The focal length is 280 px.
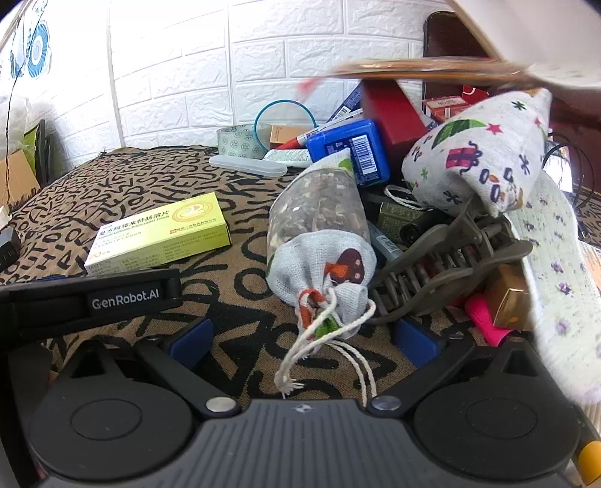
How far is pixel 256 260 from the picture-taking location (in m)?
0.20

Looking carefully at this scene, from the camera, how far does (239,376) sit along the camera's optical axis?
0.413ft

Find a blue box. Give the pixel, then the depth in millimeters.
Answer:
(353, 150), 208 millimeters

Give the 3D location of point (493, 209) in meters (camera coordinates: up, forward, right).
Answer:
(0.021, 0.105, 0.086)

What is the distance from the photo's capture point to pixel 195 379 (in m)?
0.07

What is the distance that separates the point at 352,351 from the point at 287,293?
0.04m

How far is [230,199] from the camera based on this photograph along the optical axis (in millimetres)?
273

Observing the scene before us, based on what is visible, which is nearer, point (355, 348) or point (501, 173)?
point (501, 173)

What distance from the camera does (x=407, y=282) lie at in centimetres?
14.4

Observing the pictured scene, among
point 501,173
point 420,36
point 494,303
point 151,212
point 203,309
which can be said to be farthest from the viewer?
point 420,36

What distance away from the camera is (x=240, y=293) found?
6.68 inches

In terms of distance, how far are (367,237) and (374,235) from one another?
0.06 m

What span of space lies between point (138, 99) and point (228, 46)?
0.26 m

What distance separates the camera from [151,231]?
194mm

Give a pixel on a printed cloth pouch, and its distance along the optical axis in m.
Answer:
(485, 154), 0.108 m

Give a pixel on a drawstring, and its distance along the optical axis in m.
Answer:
(319, 240), 0.132 m

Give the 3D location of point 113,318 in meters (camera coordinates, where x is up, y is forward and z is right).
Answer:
(-0.026, 0.093, -0.079)

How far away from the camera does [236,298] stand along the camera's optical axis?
0.17 m

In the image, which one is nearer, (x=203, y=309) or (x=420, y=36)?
(x=203, y=309)

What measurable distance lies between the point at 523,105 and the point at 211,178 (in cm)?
33.5
